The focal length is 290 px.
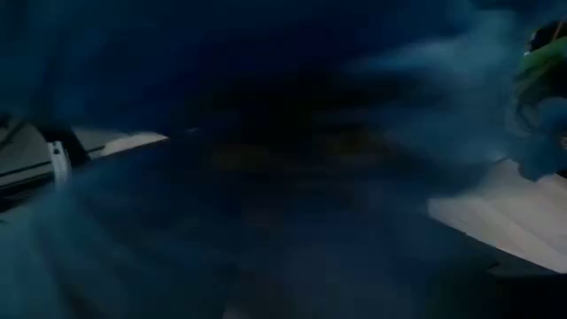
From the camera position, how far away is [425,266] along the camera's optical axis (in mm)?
78

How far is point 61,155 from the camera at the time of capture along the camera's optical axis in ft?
1.645

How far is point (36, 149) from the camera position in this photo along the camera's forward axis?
8.500ft

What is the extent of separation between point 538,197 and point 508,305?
463mm

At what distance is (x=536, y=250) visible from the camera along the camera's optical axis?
33.4 cm

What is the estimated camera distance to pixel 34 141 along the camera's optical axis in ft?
8.969

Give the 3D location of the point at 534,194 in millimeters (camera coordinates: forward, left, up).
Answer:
(400, -350, -46)

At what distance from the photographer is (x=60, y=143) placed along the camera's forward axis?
1.653 feet

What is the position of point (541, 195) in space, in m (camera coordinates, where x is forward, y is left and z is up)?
(0.397, -0.357, -0.047)

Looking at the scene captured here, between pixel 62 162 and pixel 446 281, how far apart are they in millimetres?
611

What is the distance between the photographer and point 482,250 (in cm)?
6.8

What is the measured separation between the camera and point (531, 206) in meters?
0.386

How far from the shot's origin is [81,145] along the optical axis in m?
0.537

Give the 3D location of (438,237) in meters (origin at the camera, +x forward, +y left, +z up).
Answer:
(0.075, -0.040, -0.020)
